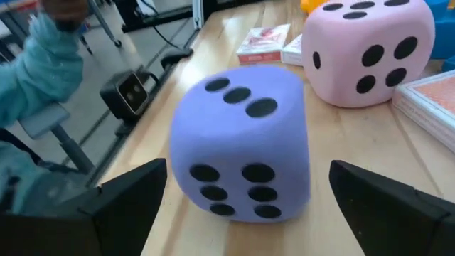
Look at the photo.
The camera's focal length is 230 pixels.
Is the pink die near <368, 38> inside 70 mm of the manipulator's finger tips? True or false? False.
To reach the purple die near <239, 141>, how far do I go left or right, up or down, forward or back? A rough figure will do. 6 mm left, 15 mm up and 3 mm back.
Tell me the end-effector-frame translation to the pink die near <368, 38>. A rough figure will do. 93 mm right, 59 mm up and 87 mm forward.
